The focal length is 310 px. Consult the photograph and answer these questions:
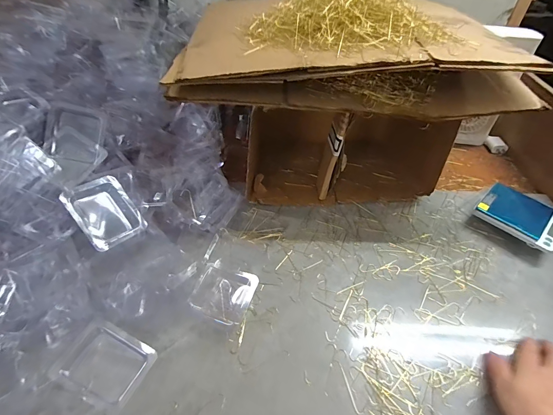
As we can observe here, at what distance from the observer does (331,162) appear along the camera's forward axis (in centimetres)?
55.1

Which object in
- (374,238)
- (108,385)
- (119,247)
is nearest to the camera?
(108,385)

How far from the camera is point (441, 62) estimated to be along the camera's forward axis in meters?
0.409

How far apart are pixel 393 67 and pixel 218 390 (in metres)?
0.464

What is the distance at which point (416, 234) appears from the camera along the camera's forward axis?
1.820 ft

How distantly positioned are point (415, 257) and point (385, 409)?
0.801ft

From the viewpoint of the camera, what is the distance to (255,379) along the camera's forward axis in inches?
15.05

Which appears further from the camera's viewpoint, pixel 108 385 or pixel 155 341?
pixel 155 341

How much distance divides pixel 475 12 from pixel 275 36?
631 millimetres

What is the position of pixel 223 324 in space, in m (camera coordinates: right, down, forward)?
(-0.073, 0.160, 0.428)

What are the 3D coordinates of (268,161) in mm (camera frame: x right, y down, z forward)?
(-16, -101, 686)

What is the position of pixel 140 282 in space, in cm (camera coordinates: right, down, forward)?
(-20.2, 11.1, 46.6)

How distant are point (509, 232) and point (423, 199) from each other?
15.0cm

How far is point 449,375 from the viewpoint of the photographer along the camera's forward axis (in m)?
0.389

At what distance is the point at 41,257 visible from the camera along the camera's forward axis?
41.3 cm

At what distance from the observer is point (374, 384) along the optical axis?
1.247 feet

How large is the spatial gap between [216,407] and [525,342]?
410mm

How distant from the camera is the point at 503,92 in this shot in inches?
18.17

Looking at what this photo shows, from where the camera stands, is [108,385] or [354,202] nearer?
[108,385]

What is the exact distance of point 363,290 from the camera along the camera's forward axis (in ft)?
1.548

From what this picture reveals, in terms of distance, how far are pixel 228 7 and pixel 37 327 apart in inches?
24.57

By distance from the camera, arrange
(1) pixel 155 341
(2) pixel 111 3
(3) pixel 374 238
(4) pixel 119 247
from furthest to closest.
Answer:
(2) pixel 111 3, (3) pixel 374 238, (4) pixel 119 247, (1) pixel 155 341
